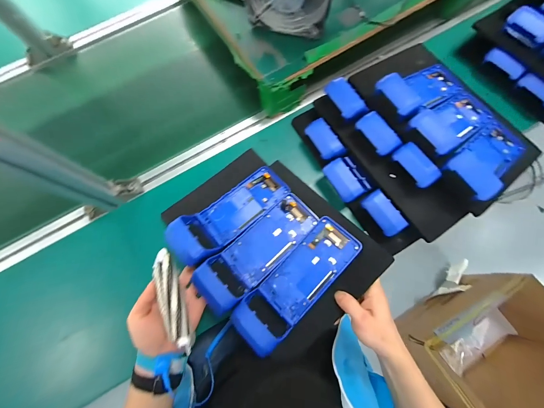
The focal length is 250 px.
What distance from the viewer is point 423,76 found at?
52.1cm

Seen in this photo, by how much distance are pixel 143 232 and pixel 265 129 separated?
14.65 inches

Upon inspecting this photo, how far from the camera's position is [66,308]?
0.58 m

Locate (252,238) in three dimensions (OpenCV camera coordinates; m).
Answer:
(-0.035, 0.062, 0.443)

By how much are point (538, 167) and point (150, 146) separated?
1.83 meters

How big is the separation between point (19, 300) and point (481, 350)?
5.111ft

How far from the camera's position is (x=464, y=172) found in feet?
1.31

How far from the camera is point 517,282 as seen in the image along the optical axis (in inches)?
31.16

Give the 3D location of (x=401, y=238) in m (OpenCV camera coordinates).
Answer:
(0.248, 0.067, 0.476)

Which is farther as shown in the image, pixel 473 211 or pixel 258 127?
pixel 258 127

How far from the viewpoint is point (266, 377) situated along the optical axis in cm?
35.6

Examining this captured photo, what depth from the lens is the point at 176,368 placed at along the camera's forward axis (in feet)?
1.16

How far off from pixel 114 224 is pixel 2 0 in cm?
52.3

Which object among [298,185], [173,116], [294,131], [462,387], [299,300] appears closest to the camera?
[299,300]

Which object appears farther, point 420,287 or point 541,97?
point 420,287

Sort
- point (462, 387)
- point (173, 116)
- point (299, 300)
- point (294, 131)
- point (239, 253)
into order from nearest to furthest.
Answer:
1. point (299, 300)
2. point (239, 253)
3. point (294, 131)
4. point (173, 116)
5. point (462, 387)

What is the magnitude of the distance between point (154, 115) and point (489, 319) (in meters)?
1.49

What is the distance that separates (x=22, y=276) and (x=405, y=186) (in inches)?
30.67

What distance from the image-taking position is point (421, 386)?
1.164 ft

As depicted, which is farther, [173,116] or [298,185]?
[173,116]

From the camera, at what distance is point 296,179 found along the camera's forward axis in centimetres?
49.3

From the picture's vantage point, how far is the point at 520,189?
1.35 metres

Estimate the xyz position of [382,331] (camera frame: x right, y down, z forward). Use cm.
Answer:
(16.0, 18.4, 35.8)
